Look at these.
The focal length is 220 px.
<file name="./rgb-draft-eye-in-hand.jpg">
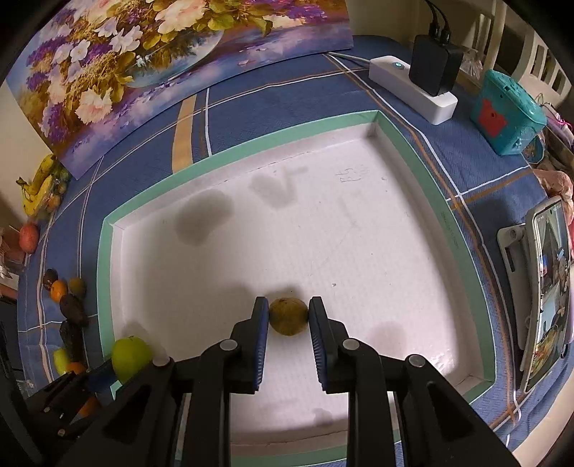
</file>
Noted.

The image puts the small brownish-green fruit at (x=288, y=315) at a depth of 12 cm.
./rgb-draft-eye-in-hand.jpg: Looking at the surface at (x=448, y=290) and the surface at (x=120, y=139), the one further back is the surface at (x=120, y=139).
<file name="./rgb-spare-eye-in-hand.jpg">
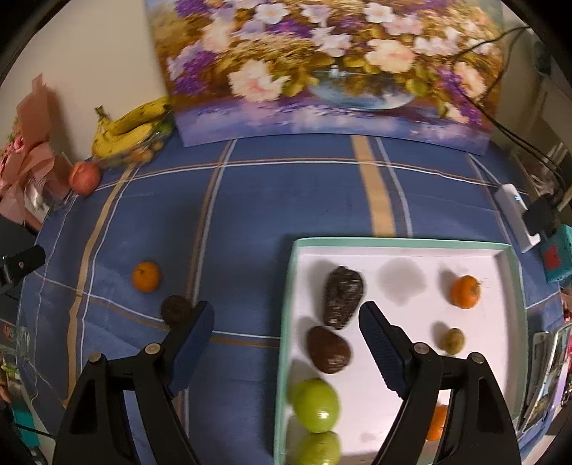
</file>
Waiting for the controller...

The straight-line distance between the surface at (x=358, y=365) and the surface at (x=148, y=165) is 45 cm.
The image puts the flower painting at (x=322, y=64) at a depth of 23 cm.
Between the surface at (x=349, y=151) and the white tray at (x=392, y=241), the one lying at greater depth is the surface at (x=349, y=151).
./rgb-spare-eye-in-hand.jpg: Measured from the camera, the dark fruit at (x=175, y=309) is 19 cm away.
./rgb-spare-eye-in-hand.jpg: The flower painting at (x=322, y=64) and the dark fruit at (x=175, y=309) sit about 35 cm from each other.
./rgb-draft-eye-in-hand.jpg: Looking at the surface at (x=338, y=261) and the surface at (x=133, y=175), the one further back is the surface at (x=133, y=175).
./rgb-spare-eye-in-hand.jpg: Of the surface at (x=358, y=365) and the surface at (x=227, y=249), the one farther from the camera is the surface at (x=227, y=249).
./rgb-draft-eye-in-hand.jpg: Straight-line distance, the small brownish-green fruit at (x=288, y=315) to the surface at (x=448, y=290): 12 cm.
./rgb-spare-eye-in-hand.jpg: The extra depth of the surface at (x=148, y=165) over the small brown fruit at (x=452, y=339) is 19 cm.
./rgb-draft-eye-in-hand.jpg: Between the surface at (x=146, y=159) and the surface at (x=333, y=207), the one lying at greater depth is the surface at (x=146, y=159).
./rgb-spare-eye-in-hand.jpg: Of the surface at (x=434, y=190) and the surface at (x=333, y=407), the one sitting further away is the surface at (x=434, y=190).
